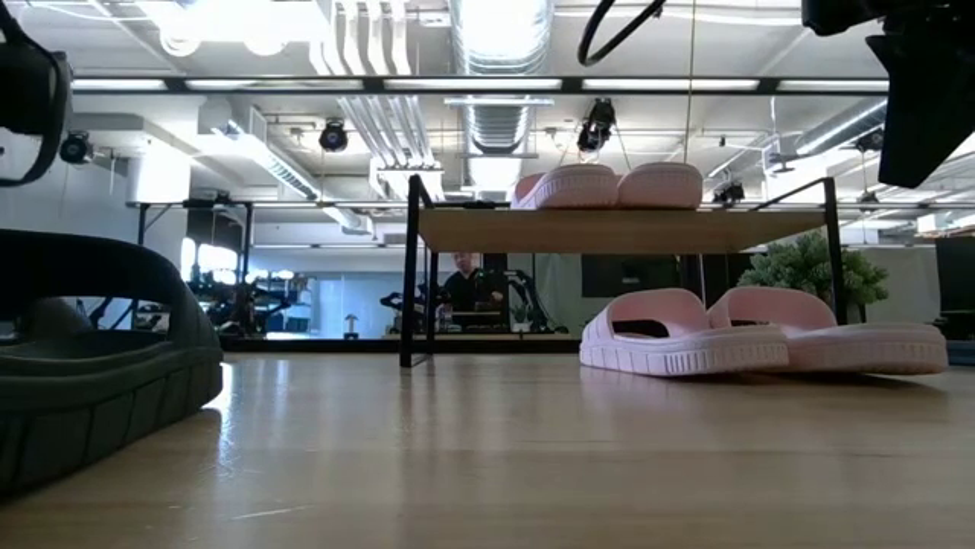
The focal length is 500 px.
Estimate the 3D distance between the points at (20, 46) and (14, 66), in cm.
5.7
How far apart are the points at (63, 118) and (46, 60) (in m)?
0.028
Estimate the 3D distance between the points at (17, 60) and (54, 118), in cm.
2.7
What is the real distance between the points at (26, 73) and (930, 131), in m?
0.439
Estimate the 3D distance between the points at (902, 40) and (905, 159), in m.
0.062
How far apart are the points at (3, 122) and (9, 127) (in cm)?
0.3
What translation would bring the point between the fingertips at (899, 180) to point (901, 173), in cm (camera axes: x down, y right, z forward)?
0.0, -1.6, -2.0
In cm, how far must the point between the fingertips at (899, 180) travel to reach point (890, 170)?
2.5
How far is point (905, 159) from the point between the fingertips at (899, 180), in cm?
2.9
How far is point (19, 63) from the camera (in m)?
0.232
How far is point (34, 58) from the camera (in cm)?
24.5
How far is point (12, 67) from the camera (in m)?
0.224
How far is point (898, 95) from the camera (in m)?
0.261
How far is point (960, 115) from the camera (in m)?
0.245
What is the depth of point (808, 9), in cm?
29.9
